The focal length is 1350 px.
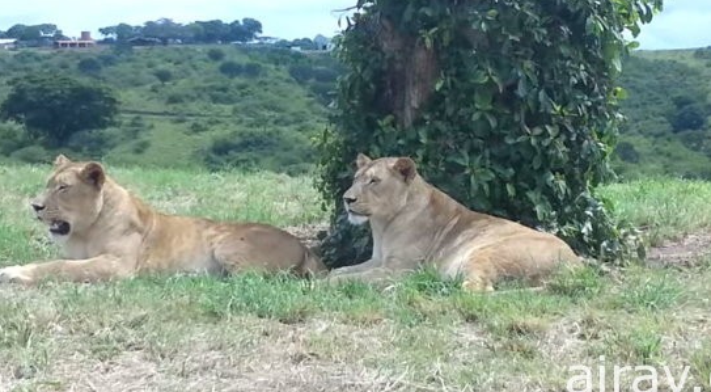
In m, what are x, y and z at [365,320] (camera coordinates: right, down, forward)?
(0.05, 0.56, 6.06)

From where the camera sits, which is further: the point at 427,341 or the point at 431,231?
the point at 431,231

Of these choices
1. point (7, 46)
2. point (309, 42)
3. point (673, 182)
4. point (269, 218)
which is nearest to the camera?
point (269, 218)

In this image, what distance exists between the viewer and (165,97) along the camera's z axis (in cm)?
4099

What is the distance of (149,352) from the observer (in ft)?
18.1

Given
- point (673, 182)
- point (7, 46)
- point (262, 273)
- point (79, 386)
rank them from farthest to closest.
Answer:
point (7, 46) → point (673, 182) → point (262, 273) → point (79, 386)

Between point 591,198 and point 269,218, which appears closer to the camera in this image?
point 591,198

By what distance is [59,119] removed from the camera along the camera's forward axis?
36588 mm

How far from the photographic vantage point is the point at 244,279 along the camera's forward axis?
23.1ft

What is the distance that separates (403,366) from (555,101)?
146 inches

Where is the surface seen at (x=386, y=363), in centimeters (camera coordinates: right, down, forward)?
(12, 66, 529)

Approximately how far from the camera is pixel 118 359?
5.43 meters

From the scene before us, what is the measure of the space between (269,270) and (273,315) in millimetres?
1648

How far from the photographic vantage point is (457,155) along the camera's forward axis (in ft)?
27.7

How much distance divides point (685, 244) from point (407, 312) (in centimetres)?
409

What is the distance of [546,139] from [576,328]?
104 inches

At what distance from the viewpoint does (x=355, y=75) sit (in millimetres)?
8845

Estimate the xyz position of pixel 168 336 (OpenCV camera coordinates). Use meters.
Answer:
(-0.79, 0.59, 5.66)

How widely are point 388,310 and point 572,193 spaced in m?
2.93

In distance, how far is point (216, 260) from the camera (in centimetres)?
789

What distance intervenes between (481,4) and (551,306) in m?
2.67

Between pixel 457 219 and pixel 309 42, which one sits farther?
pixel 309 42

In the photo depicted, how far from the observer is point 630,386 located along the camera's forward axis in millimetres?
5099
